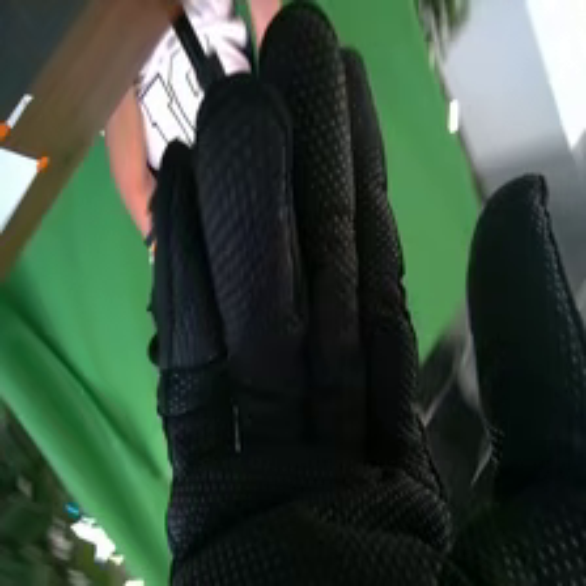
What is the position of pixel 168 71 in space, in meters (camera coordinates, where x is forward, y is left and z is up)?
(0.606, 0.262, 0.254)

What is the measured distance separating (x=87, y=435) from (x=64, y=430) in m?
0.081

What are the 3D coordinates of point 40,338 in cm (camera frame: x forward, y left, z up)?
(116.1, 101.3, -10.7)

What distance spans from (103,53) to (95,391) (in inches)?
43.59

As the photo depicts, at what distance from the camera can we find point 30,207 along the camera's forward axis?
1.155ft

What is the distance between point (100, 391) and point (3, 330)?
1.166 ft

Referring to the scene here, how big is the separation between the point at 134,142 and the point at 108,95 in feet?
0.995

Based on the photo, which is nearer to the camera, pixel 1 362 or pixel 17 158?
pixel 17 158

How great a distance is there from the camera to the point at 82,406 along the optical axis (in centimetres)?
120.4

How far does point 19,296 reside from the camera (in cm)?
111.1

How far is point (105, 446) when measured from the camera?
4.014ft

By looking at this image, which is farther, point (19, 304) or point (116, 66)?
point (19, 304)

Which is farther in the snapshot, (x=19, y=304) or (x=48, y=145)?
(x=19, y=304)

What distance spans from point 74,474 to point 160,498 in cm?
33.6

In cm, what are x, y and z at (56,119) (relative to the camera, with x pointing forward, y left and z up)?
(31.2, 25.5, 10.3)

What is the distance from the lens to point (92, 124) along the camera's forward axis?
37.8 centimetres

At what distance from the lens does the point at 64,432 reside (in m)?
1.174

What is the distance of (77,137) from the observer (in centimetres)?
36.3

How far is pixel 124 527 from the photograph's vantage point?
1.239m

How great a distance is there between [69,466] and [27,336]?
0.333m

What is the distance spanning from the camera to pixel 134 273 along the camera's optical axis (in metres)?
1.165
